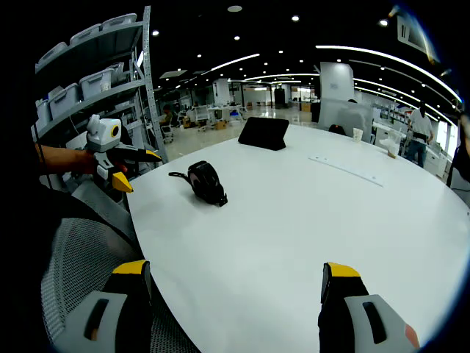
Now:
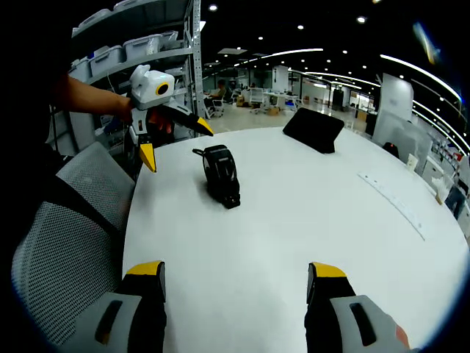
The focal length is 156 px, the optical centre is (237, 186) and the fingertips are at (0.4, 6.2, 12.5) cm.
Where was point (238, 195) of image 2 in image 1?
[224, 195]
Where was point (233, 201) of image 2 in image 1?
[222, 200]
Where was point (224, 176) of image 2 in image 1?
[211, 182]
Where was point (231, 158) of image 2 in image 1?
[213, 169]
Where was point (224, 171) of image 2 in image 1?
[211, 179]
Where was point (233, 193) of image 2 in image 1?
[220, 194]
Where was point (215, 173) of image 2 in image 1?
[204, 182]
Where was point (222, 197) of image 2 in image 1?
[213, 199]
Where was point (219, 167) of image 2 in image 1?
[206, 177]
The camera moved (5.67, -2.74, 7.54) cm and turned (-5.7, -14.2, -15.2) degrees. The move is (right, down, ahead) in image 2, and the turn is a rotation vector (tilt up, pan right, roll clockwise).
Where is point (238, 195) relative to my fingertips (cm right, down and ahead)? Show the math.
Match in image 1: (224, 195)
Lens distortion: small
With the camera's turn undone = (224, 195) rotated by (5.7, 14.2, 15.2) degrees = (263, 181)
Parallax in x = 263 − 238 = 25 px
Pixels from centre = 263 − 237 = 26 px
Depth = (focal length × move right − pixels from centre × move ahead) / parallax = (156 × 5.67 − 26 × 7.54) / 25 = (884.52 − 196.04) / 25 = 688.48 / 25 = 27.5 cm
Right of the camera = (x − centre x) × depth / focal length = (238 − 237) × 27.5 / 156 = 0.2 cm
Down from the camera = (y − centre y) × depth / focal length = (195 − 186) × 27.5 / 156 = 1.6 cm
From the fingertips = (right, down, depth) − fingertips = (0.2, 1.6, 27.5) − (0.4, 6.2, 12.5) = (-0.2, -4.6, 15.0) cm
Between the fingers? no
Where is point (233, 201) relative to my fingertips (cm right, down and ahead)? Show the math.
Match in image 1: (222, 200)
Lens distortion: small
With the camera's turn undone = (222, 200) rotated by (5.7, 14.2, 15.2) degrees = (259, 185)
Parallax in x = 259 − 233 = 26 px
Pixels from centre = 259 − 237 = 22 px
Depth = (focal length × move right − pixels from centre × move ahead) / parallax = (156 × 5.67 − 22 × 7.54) / 26 = (884.52 − 165.88) / 26 = 718.64 / 26 = 27.6 cm
Right of the camera = (x − centre x) × depth / focal length = (233 − 237) × 27.6 / 156 = -0.7 cm
Down from the camera = (y − centre y) × depth / focal length = (201 − 186) × 27.6 / 156 = 2.7 cm
From the fingertips = (right, down, depth) − fingertips = (-0.7, 2.7, 27.6) − (0.4, 6.2, 12.5) = (-1.1, -3.5, 15.1) cm
Between the fingers? no
